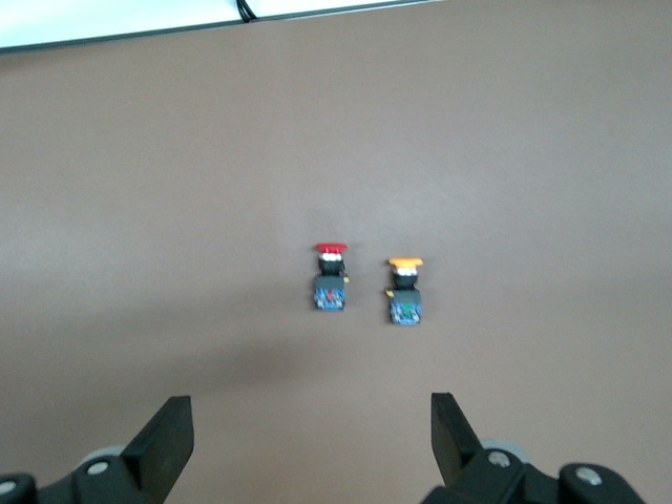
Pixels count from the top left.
From the camera, how far is pixel (x=628, y=93)? No need to be exact.
0.50 m
For this image, determine the depth of pixel (x=151, y=263). No need to be exact.
0.49 m
Where along the depth axis is pixel (x=489, y=215), counting from the camera? No need to be exact.
0.50 m
What depth does the camera see pixel (x=603, y=442) at? No need to be exact.
0.50 m
Along the viewing direction, how far away is pixel (x=81, y=407)? No need to be exact.
0.49 m
